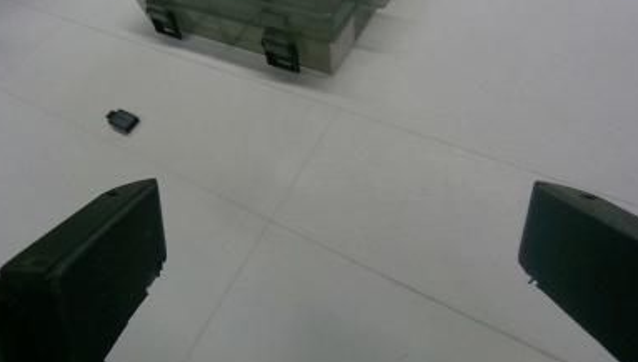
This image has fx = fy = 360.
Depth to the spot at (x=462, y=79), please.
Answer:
Approximately 25.2 cm.
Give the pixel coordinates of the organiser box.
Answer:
(x=289, y=5)
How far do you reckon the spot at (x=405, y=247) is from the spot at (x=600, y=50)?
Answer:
I get 19.7 cm.
